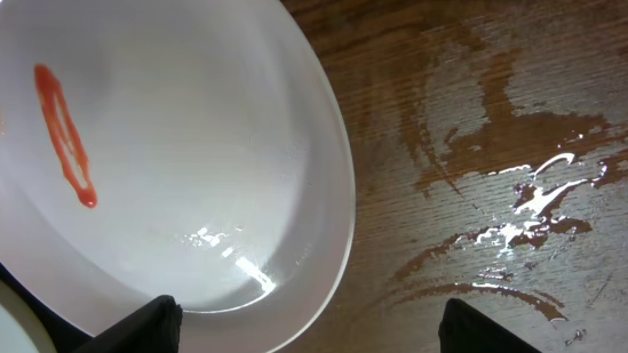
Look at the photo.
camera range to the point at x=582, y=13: 6.0 inches
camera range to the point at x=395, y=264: 7.9 inches
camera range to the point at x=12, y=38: 6.0 inches
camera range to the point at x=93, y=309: 7.2 inches
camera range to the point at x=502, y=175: 7.1 inches
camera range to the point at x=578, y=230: 7.5 inches
